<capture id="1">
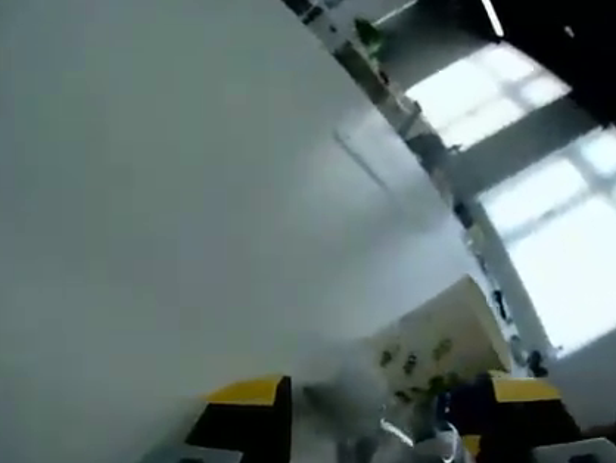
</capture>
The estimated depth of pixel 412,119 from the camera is 1353 millimetres.
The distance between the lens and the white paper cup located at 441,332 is 137 millimetres.
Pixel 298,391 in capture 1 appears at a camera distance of 129 millimetres.
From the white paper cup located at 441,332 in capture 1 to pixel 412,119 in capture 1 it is 1409 millimetres.
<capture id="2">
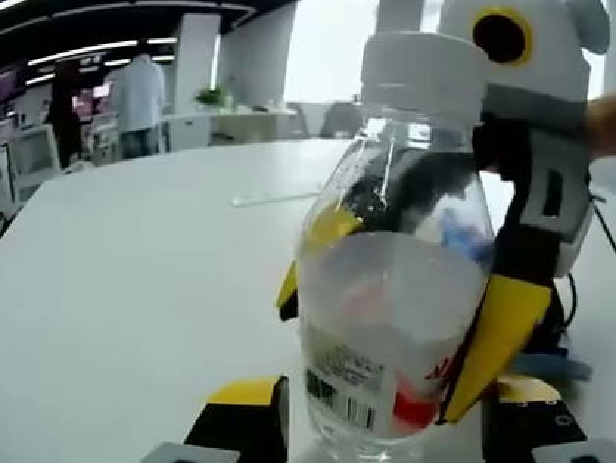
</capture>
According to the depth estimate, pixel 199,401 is 159 millimetres from the camera.
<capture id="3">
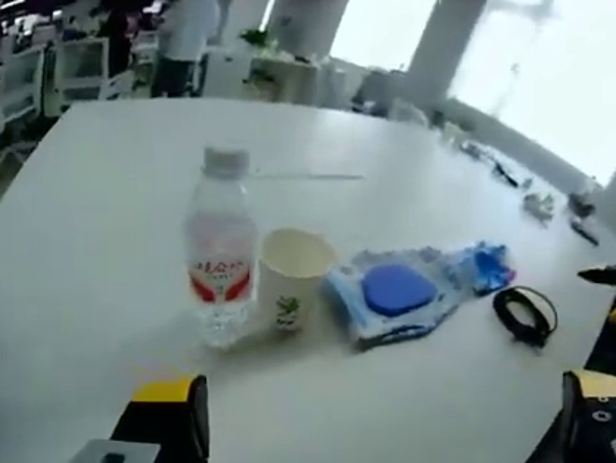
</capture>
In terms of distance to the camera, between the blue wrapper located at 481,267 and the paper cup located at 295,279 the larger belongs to the blue wrapper.
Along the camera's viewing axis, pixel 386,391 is 255 millimetres out.
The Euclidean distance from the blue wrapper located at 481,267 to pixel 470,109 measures 2521 millimetres.
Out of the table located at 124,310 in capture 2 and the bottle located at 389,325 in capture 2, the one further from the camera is the table.
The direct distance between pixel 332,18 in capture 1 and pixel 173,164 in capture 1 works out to 3003 millimetres.
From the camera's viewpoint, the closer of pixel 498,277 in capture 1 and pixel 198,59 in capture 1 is pixel 198,59 in capture 1.
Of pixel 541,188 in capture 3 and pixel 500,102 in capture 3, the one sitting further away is pixel 500,102 in capture 3.
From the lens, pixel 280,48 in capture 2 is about 4187 millimetres away.
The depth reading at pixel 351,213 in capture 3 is 522 millimetres.
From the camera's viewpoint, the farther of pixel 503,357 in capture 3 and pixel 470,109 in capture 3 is pixel 470,109 in capture 3.
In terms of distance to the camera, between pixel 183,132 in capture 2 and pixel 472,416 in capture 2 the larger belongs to pixel 183,132 in capture 2.
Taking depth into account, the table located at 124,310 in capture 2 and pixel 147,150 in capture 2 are 2612 millimetres apart.
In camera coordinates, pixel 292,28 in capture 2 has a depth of 3949 millimetres.
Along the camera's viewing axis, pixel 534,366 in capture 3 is 298 millimetres out.
